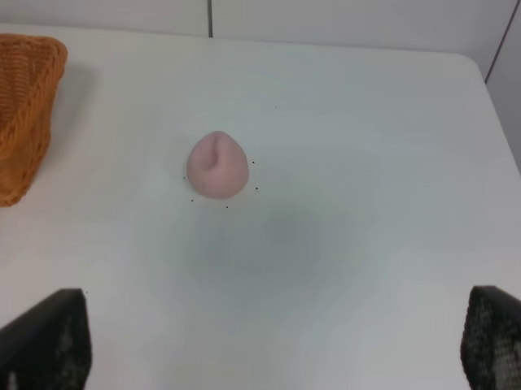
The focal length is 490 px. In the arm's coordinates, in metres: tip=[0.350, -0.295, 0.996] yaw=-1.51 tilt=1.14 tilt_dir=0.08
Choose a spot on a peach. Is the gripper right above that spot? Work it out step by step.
Peach: at (217, 165)
Where the gripper would land: below the picture
Gap right in the picture ≈ -0.044 m
Gap up in the picture ≈ 0.288 m
Picture right, in the arm's axes = (cos(yaw), sin(yaw)) = (cos(-1.51), sin(-1.51)) = (0.061, -0.998)
Picture up, in the arm's axes = (-sin(yaw), cos(yaw)) = (0.998, 0.061)
Move = gap right × picture right + gap up × picture up = -0.044 × (0.061, -0.998) + 0.288 × (0.998, 0.061) = (0.285, 0.061) m
New position = tip + move = (0.350, -0.295) + (0.285, 0.061) = (0.635, -0.234) m
Distance to move = √(0.285² + 0.061²) = 0.291 m
Lined up (within 0.02 m)? 0.291 ≥ 0.02, so no
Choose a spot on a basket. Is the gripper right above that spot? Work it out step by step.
Basket: at (24, 114)
Where the gripper would land: below the picture
Gap right in the picture ≈ -0.209 m
Gap up in the picture ≈ 0.298 m
Picture right, in the arm's axes = (cos(yaw), sin(yaw)) = (cos(-1.51), sin(-1.51)) = (0.061, -0.998)
Picture up, in the arm's axes = (-sin(yaw), cos(yaw)) = (0.998, 0.061)
Move = gap right × picture right + gap up × picture up = -0.209 × (0.061, -0.998) + 0.298 × (0.998, 0.061) = (0.285, 0.227) m
New position = tip + move = (0.350, -0.295) + (0.285, 0.227) = (0.635, -0.068) m
Distance to move = √(0.285² + 0.227²) = 0.364 m
Lined up (within 0.02 m)? 0.364 ≥ 0.02, so no
